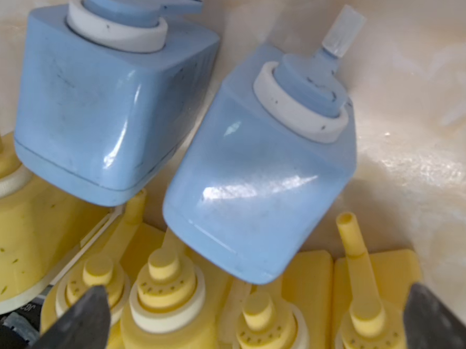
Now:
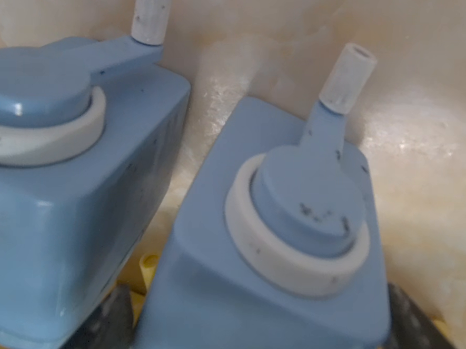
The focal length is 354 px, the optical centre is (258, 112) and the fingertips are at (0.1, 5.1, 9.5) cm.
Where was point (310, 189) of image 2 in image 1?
[313, 74]
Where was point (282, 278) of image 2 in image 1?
[291, 119]
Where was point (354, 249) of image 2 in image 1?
[339, 118]
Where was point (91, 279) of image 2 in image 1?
[150, 148]
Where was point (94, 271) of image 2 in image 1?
[149, 148]
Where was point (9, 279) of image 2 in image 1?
[99, 132]
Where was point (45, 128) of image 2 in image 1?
[134, 27]
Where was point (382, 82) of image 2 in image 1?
[366, 40]
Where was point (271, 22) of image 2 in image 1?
out of view
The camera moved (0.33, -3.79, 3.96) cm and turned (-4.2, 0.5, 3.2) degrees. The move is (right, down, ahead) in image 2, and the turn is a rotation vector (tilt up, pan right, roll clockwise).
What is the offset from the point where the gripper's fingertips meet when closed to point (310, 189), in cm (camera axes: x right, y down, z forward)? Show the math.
Same point in image 1: (313, 74)
Lens distortion: small
With the camera's turn undone = (313, 74) rotated by (4.2, -0.5, -3.2) degrees = (307, 45)
Parallax in y = 45 - 189 = -144 px
Pixels from centre = 45 - 112 = -67 px
Depth = (focal length * move down - pixels from centre * move ahead) / parallax = (354 * (-3.79) - (-67) * 3.96) / (-144) = (-1341.66 - (-265.32)) / (-144) = -1076.34 / (-144) = 7.5 cm
Right of the camera = (x - centre x) * depth / focal length = (310 - 258) * 7.5 / 354 = 1.1 cm
Down from the camera = (y - centre y) * depth / focal length = (189 - 112) * 7.5 / 354 = 1.6 cm
From the fingertips = (right, down, depth) - fingertips = (1.1, 1.6, 7.5) - (0.1, 5.1, 9.5) = (1.0, -3.5, -2.0) cm
Would the fingertips close on that exact spot? no
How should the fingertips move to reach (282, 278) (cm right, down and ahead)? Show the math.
Same point in image 1: (291, 119)
Lens distortion: small
With the camera's turn undone = (291, 119) rotated by (4.2, -0.5, -3.2) degrees = (288, 91)
Parallax in y = 91 - 278 = -187 px
Pixels from centre = 91 - 112 = -21 px
Depth = (focal length * move down - pixels from centre * move ahead) / parallax = (354 * (-3.79) - (-21) * 3.96) / (-187) = (-1341.66 - (-83.16)) / (-187) = -1258.5 / (-187) = 6.7 cm
Right of the camera ≈ 0.5 cm
Down from the camera ≈ 3.0 cm
From the fingertips = (right, down, depth) - fingertips = (0.5, 3.0, 6.7) - (0.1, 5.1, 9.5) = (0.4, -2.1, -2.8) cm
Would the fingertips close on that exact spot? no
